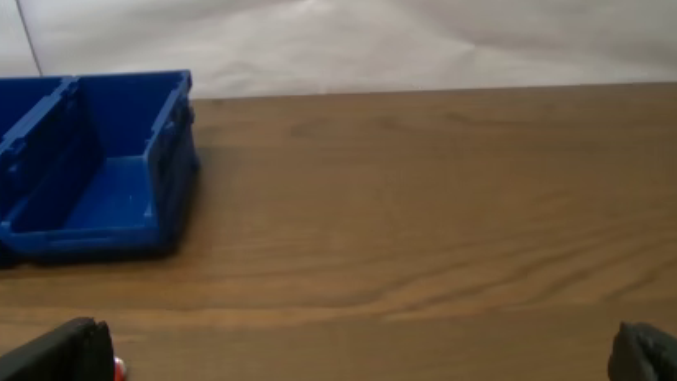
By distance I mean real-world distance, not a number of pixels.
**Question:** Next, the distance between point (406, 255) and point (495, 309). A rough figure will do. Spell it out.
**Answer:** seven centimetres

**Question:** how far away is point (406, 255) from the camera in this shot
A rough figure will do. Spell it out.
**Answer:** thirty-eight centimetres

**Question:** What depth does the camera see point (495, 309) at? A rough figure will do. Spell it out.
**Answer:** thirty-three centimetres

